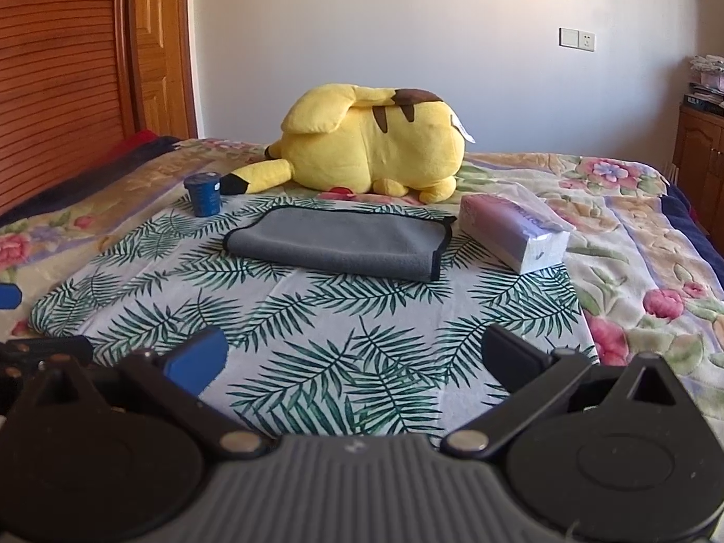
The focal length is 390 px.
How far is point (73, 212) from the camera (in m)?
0.63
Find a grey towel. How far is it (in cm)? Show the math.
Position in the image: (355, 242)
Edge pixels: (226, 235), (444, 249)
Size in pixels = sqrt((444 - 226)^2 + (249 - 235)^2) = 218 px
True size: about 29.9 cm
Depth = focal length * true size / size in pixels = 390 * 29.9 / 218 = 53.5 cm
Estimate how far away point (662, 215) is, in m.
0.68
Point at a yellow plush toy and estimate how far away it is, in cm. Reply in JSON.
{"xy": [384, 141], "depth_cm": 75.2}
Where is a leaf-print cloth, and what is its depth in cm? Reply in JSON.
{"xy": [329, 353], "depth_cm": 35.4}
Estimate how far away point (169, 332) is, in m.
0.37
